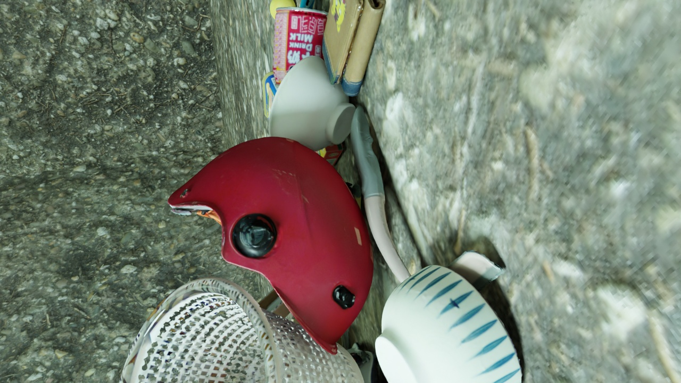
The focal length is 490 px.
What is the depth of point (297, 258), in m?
0.444
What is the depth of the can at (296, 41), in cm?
60.6
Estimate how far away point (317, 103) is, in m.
0.534
